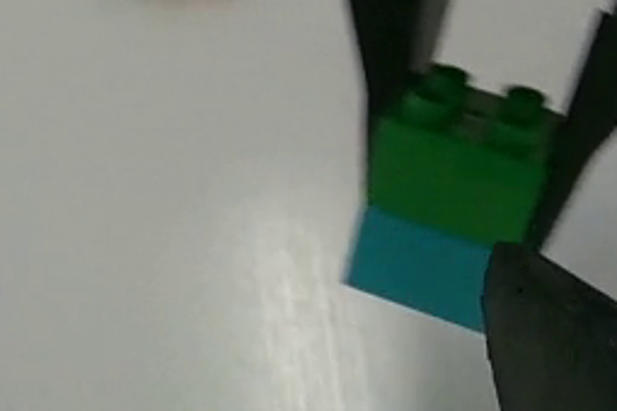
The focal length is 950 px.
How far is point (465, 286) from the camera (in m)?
0.19
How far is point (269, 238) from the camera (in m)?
0.41
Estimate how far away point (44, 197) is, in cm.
43.5
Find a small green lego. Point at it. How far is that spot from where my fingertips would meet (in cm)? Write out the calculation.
Where the fingertips would meet: pixel (230, 264), depth ≈ 14.9 cm
Small green lego: pixel (458, 158), depth ≈ 18.4 cm
Ahead = object depth - fingertip depth = 18.4 - 14.9 = 3.5 cm
Right of the fingertips ≈ 4.3 cm
Down from the fingertips ≈ -1.7 cm
Total distance = √(ahead² + right² + down²) = √(3.5² + 4.3² + (-1.7)²) = 5.8 cm
